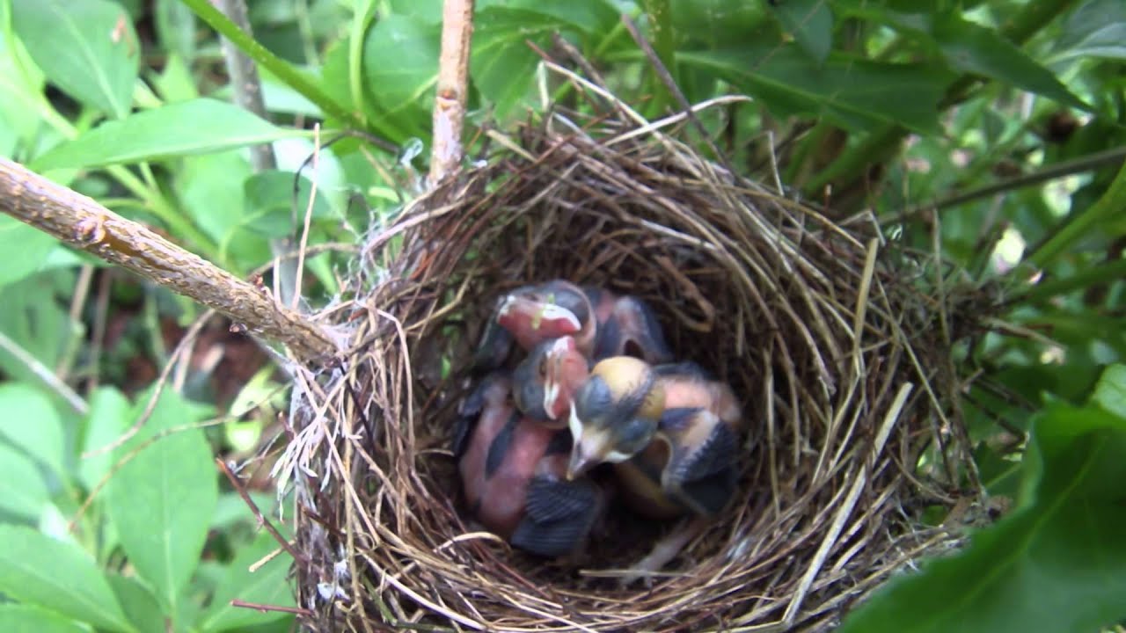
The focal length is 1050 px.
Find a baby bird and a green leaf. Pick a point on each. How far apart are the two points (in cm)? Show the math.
Baby bird: at (660, 441), depth ≈ 21.7 cm
Green leaf: at (832, 84), depth ≈ 19.7 cm
Gap in the image plane ≈ 7.6 cm
Depth gap = 21.7 - 19.7 = 2.0 cm
Straight-line distance = √(gap in the image plane² + depth gap²) = √(7.6² + 2.0²) = 7.9 cm
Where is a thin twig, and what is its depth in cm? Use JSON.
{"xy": [308, 221], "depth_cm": 18.9}
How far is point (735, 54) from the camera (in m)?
0.200
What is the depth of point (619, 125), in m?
0.221
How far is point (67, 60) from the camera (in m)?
0.193
